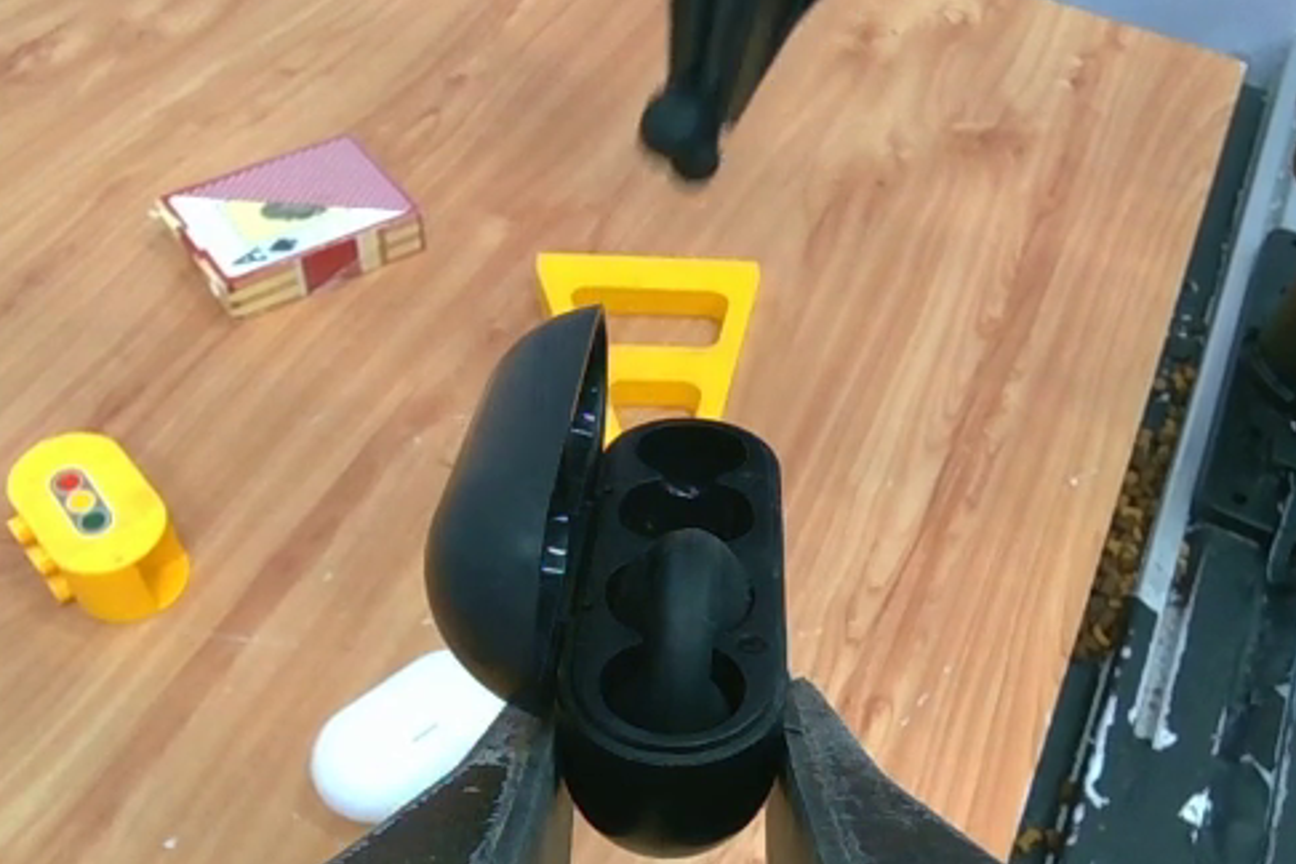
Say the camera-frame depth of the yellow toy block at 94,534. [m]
approx. 0.372 m
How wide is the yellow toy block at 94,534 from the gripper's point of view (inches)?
approx. 1.7 in
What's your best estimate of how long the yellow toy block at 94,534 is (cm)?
approx. 6.9 cm
